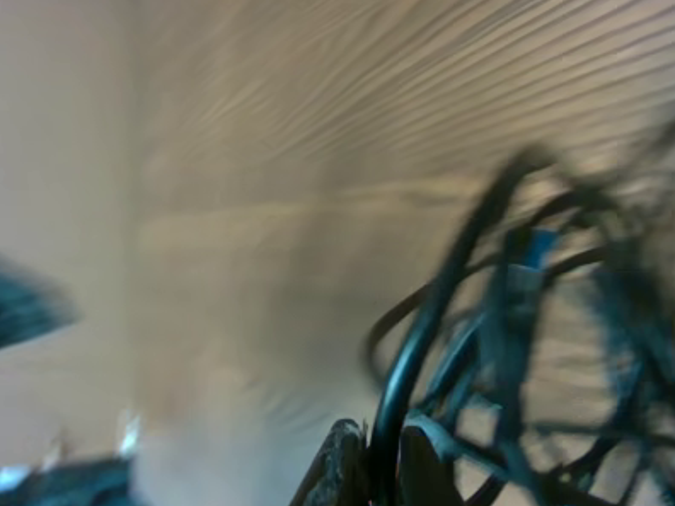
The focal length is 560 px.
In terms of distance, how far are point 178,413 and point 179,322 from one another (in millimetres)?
115

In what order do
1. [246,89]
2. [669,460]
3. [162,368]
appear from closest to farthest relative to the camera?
[669,460] → [246,89] → [162,368]

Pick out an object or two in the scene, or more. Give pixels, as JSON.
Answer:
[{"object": "blurred cables", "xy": [588, 355]}]

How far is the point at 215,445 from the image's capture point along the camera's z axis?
611 mm

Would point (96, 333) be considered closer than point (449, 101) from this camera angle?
No

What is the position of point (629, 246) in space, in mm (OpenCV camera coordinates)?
(120, -3, 215)

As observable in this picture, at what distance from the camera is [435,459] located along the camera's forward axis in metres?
0.08

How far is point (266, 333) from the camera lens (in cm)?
50.7

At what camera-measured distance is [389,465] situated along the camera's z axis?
82 millimetres

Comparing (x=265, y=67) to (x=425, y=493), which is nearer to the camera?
(x=425, y=493)

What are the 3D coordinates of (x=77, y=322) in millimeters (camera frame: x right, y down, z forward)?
(-400, 108, 902)

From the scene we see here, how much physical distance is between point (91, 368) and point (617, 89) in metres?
0.89

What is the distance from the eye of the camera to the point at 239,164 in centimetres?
56.9

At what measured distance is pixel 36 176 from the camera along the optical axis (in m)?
0.88

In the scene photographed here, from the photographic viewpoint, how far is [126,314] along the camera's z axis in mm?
939

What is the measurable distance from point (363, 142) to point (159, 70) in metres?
0.57

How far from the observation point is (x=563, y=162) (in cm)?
24.3

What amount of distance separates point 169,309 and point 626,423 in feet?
2.12
